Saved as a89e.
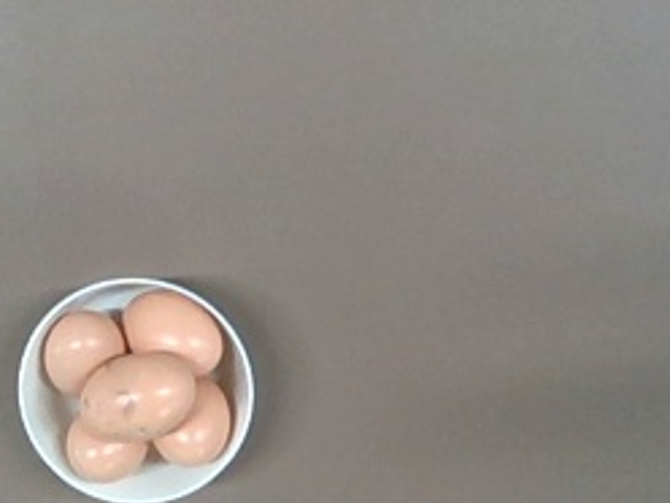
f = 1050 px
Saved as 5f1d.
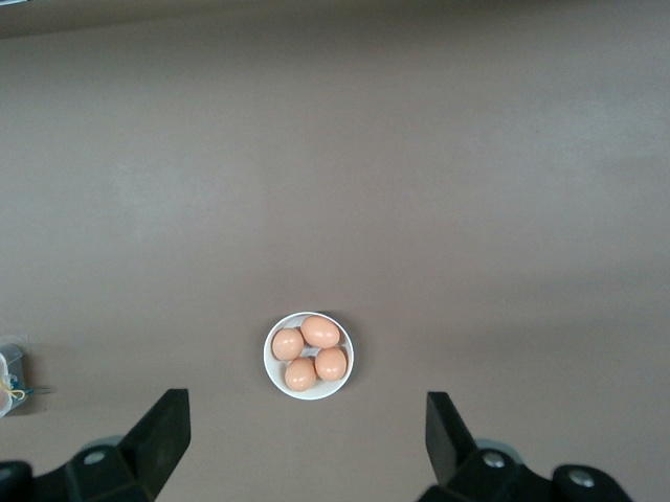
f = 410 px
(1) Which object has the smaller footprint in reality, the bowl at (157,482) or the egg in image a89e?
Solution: the egg
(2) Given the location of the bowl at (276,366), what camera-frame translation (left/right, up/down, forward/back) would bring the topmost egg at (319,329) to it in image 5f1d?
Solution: 6.0 cm left, 5.3 cm down, 2.0 cm forward
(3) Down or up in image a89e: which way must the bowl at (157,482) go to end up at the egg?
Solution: up
